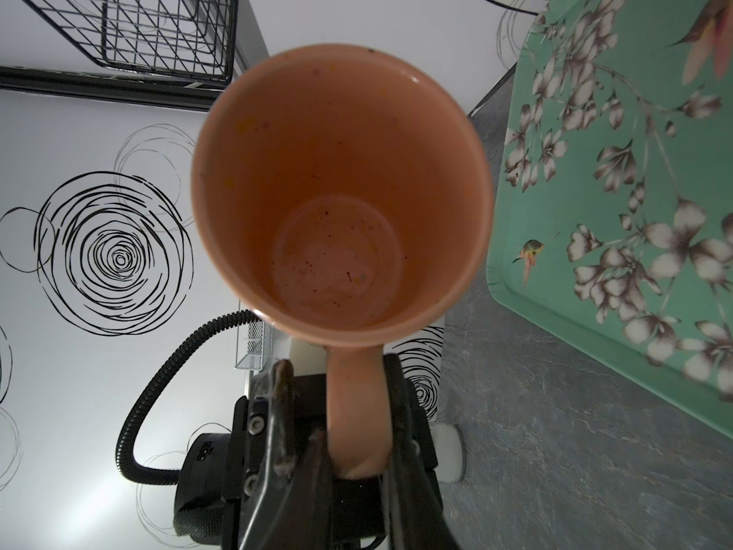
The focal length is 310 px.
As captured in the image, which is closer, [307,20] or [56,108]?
[307,20]

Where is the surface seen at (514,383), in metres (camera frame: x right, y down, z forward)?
(0.178, 0.122, 0.375)

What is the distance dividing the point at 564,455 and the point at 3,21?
3.115 feet

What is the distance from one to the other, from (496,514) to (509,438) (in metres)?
0.096

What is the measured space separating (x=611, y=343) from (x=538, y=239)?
131 mm

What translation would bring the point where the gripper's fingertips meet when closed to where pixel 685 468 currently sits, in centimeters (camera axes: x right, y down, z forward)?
(19.9, 6.2, 10.0)

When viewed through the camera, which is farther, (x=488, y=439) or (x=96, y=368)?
(x=96, y=368)

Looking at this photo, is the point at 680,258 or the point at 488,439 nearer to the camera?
the point at 680,258

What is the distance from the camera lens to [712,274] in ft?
0.602

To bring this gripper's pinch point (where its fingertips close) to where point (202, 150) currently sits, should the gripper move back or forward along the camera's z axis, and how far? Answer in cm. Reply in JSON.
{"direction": "back", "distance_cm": 1.9}

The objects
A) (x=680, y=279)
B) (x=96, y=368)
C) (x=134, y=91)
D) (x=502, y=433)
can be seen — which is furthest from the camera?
(x=96, y=368)

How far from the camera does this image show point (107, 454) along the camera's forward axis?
63.7 cm

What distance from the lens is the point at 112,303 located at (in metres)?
0.626

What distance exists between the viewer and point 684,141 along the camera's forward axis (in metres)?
0.202

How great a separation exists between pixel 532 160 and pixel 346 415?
378 mm

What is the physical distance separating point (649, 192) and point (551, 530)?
0.294m

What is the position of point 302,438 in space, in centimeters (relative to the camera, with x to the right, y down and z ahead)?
(-2.9, 6.8, 13.7)

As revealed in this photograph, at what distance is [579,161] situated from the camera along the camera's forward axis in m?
0.289

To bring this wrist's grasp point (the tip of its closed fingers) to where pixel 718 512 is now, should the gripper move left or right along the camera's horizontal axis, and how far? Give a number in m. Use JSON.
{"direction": "right", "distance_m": 0.200}

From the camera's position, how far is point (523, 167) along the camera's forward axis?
0.378 metres

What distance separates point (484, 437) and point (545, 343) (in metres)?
0.184

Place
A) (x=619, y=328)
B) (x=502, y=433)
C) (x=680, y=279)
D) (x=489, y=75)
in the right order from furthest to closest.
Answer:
1. (x=489, y=75)
2. (x=502, y=433)
3. (x=619, y=328)
4. (x=680, y=279)

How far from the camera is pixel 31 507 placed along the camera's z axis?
2.058 feet

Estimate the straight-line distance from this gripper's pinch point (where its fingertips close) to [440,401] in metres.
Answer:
0.562

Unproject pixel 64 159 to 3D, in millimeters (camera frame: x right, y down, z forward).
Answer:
(-608, -217, 602)

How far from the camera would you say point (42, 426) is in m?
0.623

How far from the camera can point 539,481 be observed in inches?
12.66
